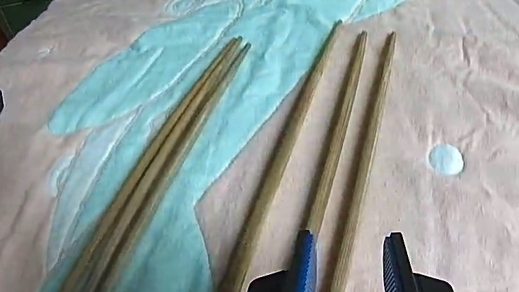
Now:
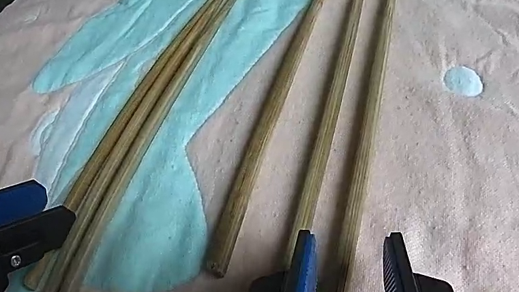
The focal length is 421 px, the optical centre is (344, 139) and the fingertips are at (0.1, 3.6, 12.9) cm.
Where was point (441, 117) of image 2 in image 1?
[422, 195]
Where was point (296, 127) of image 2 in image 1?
[293, 198]
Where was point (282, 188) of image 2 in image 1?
[280, 252]
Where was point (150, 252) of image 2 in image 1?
out of view
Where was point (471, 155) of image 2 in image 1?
[445, 232]
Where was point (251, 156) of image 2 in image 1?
[253, 222]
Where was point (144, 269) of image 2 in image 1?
out of view
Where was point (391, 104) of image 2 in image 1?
[379, 181]
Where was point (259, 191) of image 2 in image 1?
[259, 255]
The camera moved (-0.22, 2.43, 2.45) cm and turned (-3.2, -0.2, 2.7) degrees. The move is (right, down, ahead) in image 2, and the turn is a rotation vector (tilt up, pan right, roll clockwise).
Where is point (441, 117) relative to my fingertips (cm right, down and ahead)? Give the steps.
In image 1: (422, 195)
Lens distortion: small
With the camera's turn undone = (422, 195) rotated by (3.2, 0.2, -2.7) degrees = (425, 168)
Parallax in y = 168 − 117 = 51 px
Pixels from centre = 168 − 139 = 29 px
Depth = (focal length × move down − pixels from centre × move ahead) ÷ parallax = (421 × 2.43 − 29 × 2.45) ÷ 51 = (1023.03 − 71.05) ÷ 51 = 951.98 ÷ 51 = 18.7 cm
Right of the camera = (x − centre x) × depth ÷ focal length = (441 − 344) × 18.7 ÷ 421 = 4.3 cm
Down from the camera = (y − centre y) × depth ÷ focal length = (117 − 139) × 18.7 ÷ 421 = -1.0 cm
From the fingertips = (right, down, depth) − fingertips = (4.3, -1.0, 18.7) − (0.1, 3.6, 12.9) = (4.2, -4.6, 5.8) cm
Between the fingers? no
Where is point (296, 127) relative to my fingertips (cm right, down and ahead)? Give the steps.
In image 1: (293, 198)
Lens distortion: small
With the camera's turn undone = (293, 198) rotated by (3.2, 0.2, -2.7) degrees = (297, 176)
Parallax in y = 176 − 127 = 49 px
Pixels from centre = 176 − 139 = 37 px
Depth = (focal length × move down − pixels from centre × move ahead) ÷ parallax = (421 × 2.43 − 37 × 2.45) ÷ 49 = (1023.03 − 90.65) ÷ 49 = 932.38 ÷ 49 = 19.0 cm
Right of the camera = (x − centre x) × depth ÷ focal length = (296 − 344) × 19.0 ÷ 421 = -2.2 cm
Down from the camera = (y − centre y) × depth ÷ focal length = (127 − 139) × 19.0 ÷ 421 = -0.5 cm
From the fingertips = (right, down, depth) − fingertips = (-2.2, -0.5, 19.0) − (0.1, 3.6, 12.9) = (-2.3, -4.1, 6.1) cm
Between the fingers? no
